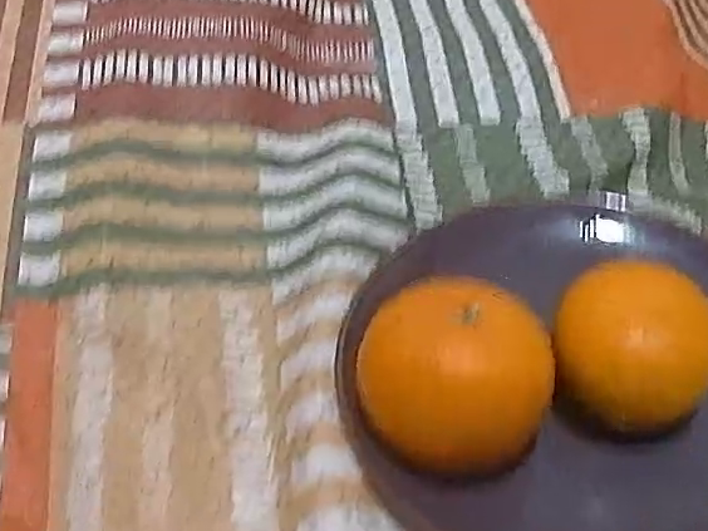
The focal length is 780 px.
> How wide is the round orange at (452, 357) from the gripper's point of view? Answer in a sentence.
I'd say 66 mm.
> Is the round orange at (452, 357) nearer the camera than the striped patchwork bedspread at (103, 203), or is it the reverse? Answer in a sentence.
The round orange is closest.
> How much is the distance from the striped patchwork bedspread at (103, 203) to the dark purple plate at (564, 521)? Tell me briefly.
Best guess: 244 mm.
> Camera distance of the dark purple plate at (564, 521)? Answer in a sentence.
Its depth is about 253 mm.
